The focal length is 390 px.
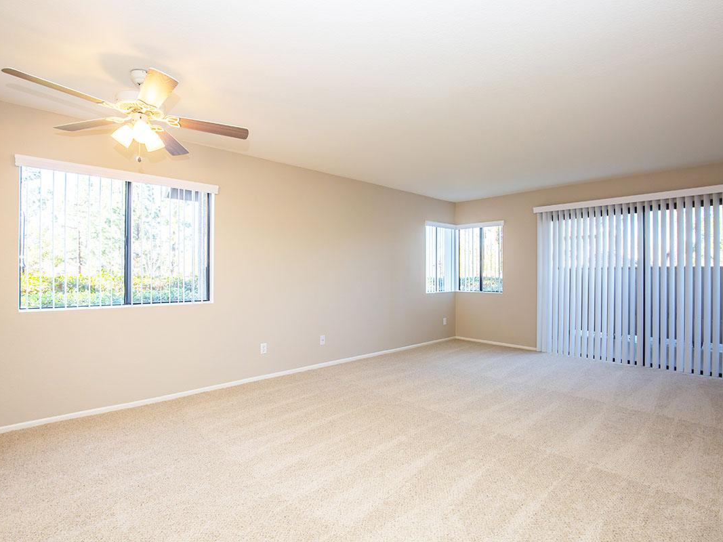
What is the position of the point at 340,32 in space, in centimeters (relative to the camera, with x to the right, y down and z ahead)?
(-11, -130, 211)

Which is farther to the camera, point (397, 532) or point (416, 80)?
point (416, 80)

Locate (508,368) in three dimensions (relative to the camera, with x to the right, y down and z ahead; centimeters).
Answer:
(189, 126, 503)

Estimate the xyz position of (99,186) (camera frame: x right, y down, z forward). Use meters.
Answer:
(-2.33, -0.75, 3.43)

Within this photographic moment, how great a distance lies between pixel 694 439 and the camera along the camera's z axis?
9.76ft

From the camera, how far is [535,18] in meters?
1.99

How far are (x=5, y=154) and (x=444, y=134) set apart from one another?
3638mm

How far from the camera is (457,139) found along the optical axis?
3.81 metres

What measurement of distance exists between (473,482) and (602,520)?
2.15ft

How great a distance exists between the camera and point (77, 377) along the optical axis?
3299mm

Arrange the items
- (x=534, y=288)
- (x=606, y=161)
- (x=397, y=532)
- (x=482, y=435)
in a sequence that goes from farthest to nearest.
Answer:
1. (x=534, y=288)
2. (x=606, y=161)
3. (x=482, y=435)
4. (x=397, y=532)

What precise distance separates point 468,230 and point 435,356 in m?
2.62

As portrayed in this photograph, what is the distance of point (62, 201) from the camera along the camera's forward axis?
3.25 m

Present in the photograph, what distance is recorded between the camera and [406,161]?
460 cm

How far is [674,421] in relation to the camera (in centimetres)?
334

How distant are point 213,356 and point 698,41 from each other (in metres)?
4.52

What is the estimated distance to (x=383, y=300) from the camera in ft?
19.4

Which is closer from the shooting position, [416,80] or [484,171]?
[416,80]

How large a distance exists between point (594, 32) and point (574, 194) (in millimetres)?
4115

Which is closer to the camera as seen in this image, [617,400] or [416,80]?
[416,80]

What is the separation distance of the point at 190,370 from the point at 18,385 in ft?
4.36

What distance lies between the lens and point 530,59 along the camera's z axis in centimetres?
238

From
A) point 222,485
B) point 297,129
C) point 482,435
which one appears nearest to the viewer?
point 222,485
